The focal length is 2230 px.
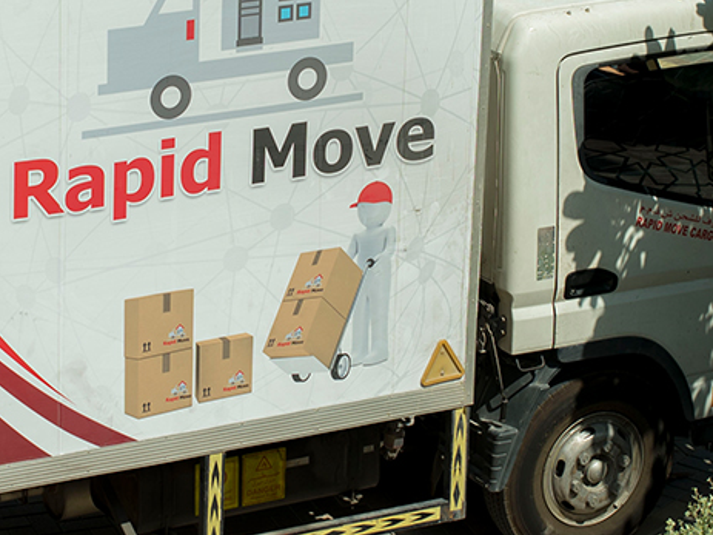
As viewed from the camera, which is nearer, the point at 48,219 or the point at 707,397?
the point at 48,219

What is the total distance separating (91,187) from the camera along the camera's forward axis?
7.33 metres

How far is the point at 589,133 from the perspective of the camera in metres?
8.52

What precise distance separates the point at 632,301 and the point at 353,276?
141cm

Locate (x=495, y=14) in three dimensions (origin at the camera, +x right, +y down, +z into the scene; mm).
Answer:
(520, -950, 8399)

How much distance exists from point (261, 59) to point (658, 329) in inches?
91.9

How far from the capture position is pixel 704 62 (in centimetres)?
875

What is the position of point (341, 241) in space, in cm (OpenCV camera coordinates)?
(-6, -9, 793)

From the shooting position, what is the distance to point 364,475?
8705 mm

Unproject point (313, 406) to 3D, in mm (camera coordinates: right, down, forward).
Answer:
(-158, 505, 8118)

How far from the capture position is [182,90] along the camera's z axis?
738 cm

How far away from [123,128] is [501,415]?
226cm

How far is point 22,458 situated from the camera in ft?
24.8

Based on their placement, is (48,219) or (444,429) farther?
(444,429)

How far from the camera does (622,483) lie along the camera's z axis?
9357 mm

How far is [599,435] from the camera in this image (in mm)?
9157

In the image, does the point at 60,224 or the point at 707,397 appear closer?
the point at 60,224

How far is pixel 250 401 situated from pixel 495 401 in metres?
1.28

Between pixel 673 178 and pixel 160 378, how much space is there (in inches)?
91.6

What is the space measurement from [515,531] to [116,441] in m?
2.03

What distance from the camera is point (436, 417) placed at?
868 centimetres
